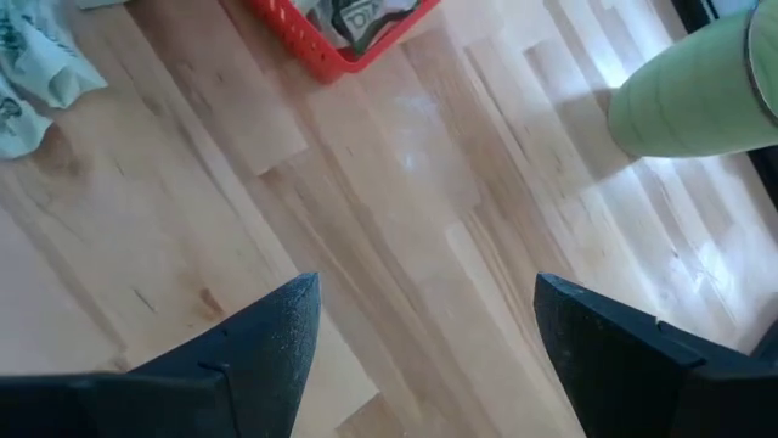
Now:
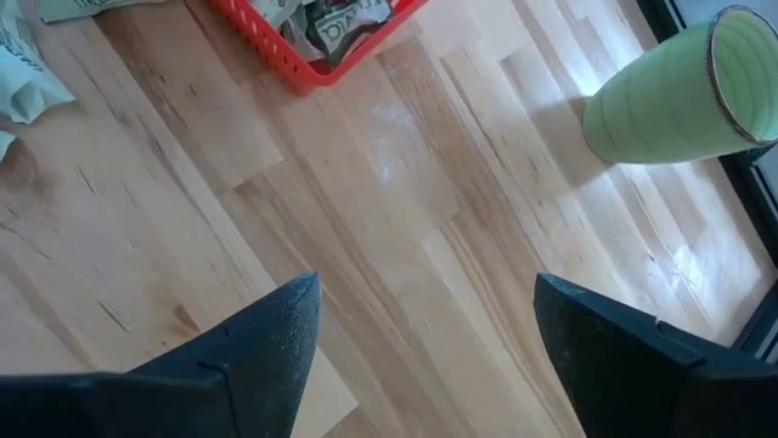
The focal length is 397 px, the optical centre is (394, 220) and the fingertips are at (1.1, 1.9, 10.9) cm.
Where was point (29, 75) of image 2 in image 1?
[65, 61]
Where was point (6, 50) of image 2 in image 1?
[43, 36]
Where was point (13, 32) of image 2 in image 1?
[50, 18]
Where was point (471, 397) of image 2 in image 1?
[490, 389]
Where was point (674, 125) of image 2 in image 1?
[705, 118]
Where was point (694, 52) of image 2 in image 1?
[729, 43]
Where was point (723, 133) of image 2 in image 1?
[759, 126]
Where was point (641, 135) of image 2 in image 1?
[669, 128]
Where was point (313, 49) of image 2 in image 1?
[338, 37]
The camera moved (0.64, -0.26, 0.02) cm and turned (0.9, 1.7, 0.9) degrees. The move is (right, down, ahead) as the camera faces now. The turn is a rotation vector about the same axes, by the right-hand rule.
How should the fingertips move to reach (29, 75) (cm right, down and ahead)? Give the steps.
In image 1: (65, 61)
Lens distortion: small
With the camera's turn undone = (65, 61) rotated by (-0.9, -1.7, -0.9) degrees = (44, 70)
Disparity in x = 44 - 29 = 15 px
Pixels from centre = 44 - 394 = -350 px
Depth = (focal length * move right - pixels from centre * move ahead) / disparity = (397 * 0.64 - (-350) * 0.02) / 15 = (254.08 - (-7)) / 15 = 261.08 / 15 = 17.4 cm
Right of the camera: about -16.2 cm
Down from the camera: about -6.4 cm
From the fingertips = (right, down, depth) - fingertips = (-16.2, -6.4, 17.4) - (1.1, 1.9, 10.9) = (-17.3, -8.3, 6.5) cm
Between the fingers? no
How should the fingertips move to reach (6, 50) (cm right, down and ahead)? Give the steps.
In image 1: (43, 36)
Lens distortion: small, but there's too little parallax to triangulate reliably
Estimated depth: about 17.6 cm
Right of the camera: about -17.4 cm
Down from the camera: about -7.6 cm
From the fingertips = (right, down, depth) - fingertips = (-17.4, -7.6, 17.6) - (1.1, 1.9, 10.9) = (-18.5, -9.5, 6.7) cm
Between the fingers? no
